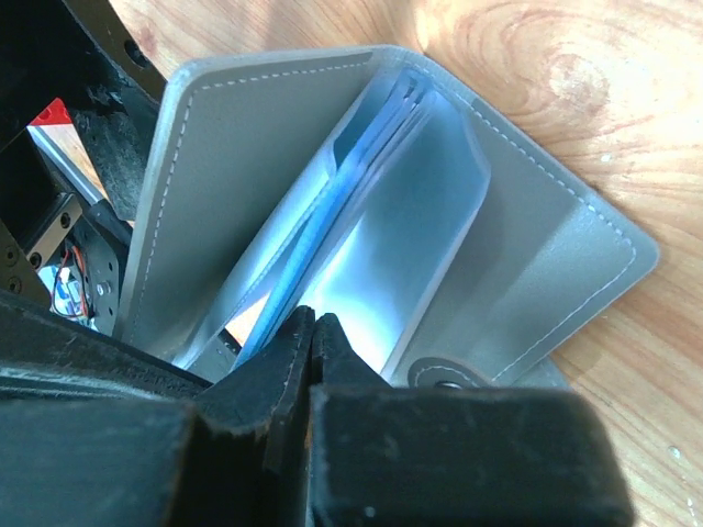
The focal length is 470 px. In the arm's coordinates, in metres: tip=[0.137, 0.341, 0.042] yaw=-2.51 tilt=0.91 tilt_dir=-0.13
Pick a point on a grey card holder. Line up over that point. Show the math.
Grey card holder: at (554, 255)
Going straight down, the gripper lands at: (371, 294)
Offset right in the image ~ 0.062 m
Offset up in the image ~ 0.027 m
Image right, in the arm's axes = (cos(yaw), sin(yaw)) = (cos(-2.51), sin(-2.51)) = (-0.807, -0.590)
Image up, in the arm's axes = (-sin(yaw), cos(yaw)) = (0.590, -0.807)
Move = offset right * image right + offset up * image up = 0.062 * (-0.807, -0.590) + 0.027 * (0.590, -0.807) = (-0.034, -0.058) m
Target = tip + move = (0.137, 0.341) + (-0.034, -0.058) = (0.103, 0.283) m
Length of the move = sqrt((-0.034)**2 + (-0.058)**2) = 0.067 m
Lined up before the move (within 0.02 m)? 0.067 >= 0.02, so no
